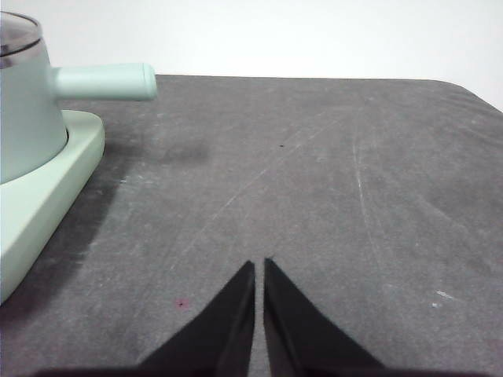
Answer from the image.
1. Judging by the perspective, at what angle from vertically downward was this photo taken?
56 degrees
